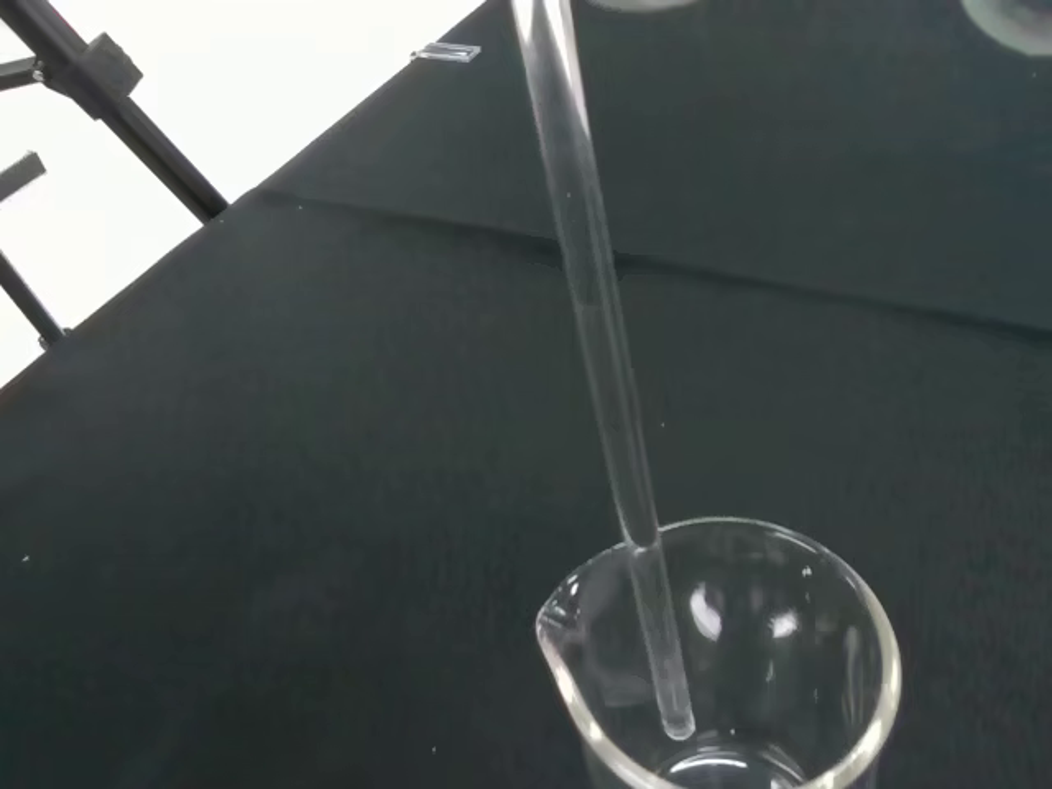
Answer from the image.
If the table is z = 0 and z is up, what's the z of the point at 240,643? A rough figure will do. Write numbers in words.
Zero centimetres.

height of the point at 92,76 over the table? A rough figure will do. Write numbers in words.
Seven centimetres.

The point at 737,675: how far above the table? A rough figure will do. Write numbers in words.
Five centimetres.

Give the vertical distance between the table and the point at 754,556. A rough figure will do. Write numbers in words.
Nine centimetres.

